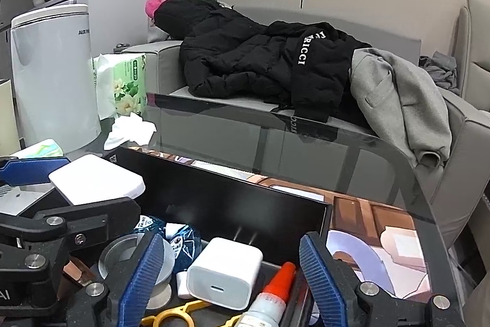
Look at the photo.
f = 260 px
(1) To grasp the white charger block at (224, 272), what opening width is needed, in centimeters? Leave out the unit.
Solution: 4.1
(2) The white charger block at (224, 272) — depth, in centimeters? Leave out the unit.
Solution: 15.4
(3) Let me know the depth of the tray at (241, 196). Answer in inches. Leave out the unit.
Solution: 7.2
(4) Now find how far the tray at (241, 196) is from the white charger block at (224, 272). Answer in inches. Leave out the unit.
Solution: 2.1
